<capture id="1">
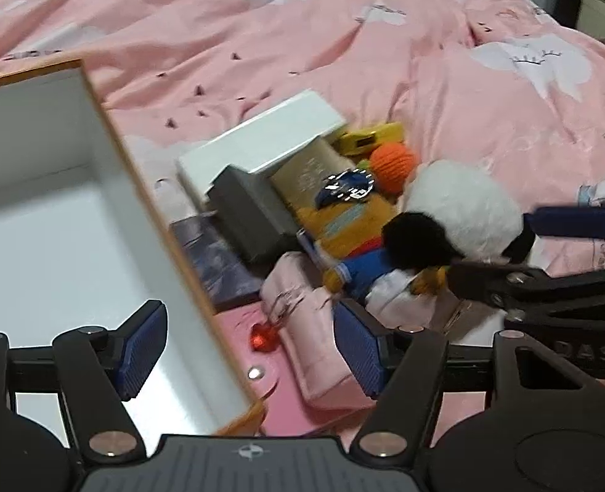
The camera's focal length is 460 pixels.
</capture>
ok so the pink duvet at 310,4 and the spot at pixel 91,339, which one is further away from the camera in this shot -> The pink duvet at 310,4.
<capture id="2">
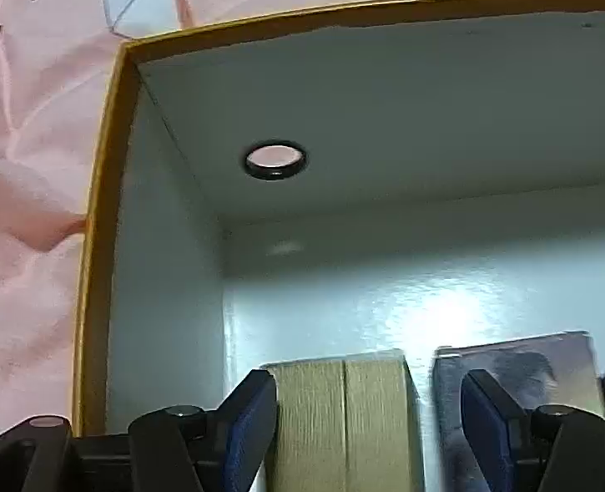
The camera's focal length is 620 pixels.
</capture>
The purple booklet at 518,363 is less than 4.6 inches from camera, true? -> No.
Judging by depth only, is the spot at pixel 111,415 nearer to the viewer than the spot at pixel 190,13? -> Yes.
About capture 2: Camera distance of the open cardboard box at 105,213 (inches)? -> ~5.6 inches.
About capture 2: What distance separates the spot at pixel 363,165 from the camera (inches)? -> ~8.9 inches.
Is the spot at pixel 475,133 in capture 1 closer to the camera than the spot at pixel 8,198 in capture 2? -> No.
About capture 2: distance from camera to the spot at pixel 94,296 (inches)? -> ~5.3 inches.
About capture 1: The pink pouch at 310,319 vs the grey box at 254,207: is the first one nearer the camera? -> Yes.
